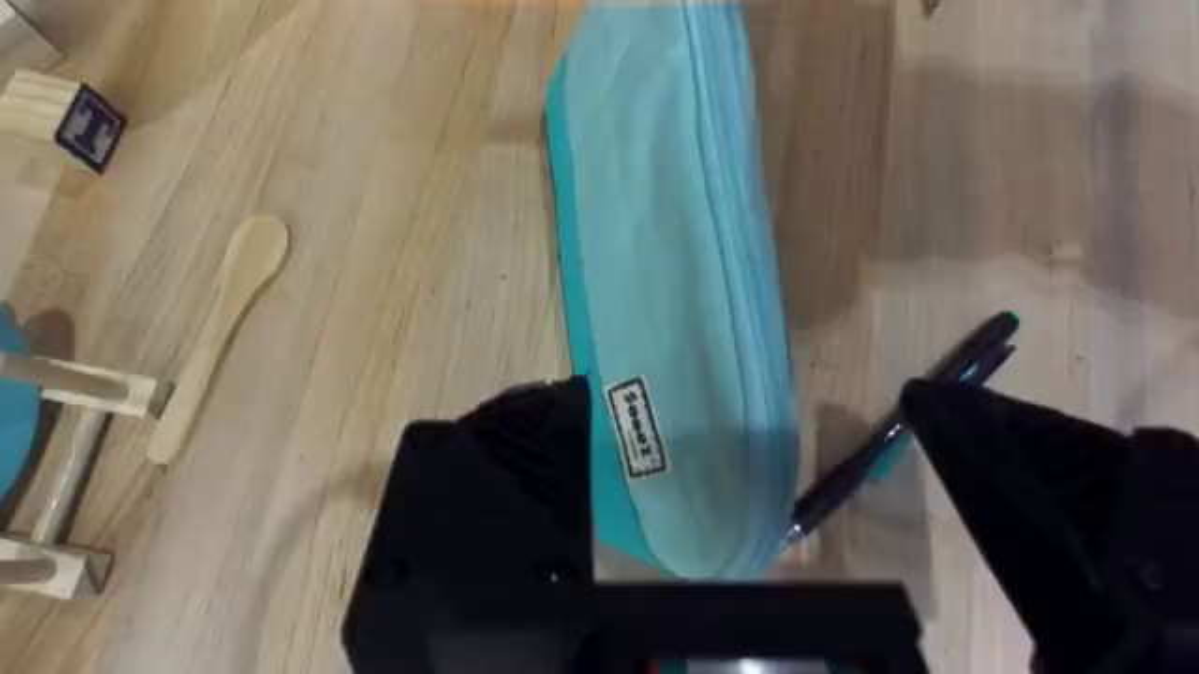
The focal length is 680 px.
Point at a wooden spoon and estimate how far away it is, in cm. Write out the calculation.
Location: (255, 251)
Edges: (165, 463), (271, 217)
Apparent size = √((271 - 165)² + (463 - 217)²) = 268 px
Real size ≈ 11.0 cm
Depth = focal length × real size / apparent size = 680 × 11.0 / 268 = 27.9 cm
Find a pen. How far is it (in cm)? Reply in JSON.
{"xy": [980, 354], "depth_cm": 27.7}
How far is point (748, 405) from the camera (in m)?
0.189
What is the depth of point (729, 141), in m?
0.206
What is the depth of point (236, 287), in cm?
29.0
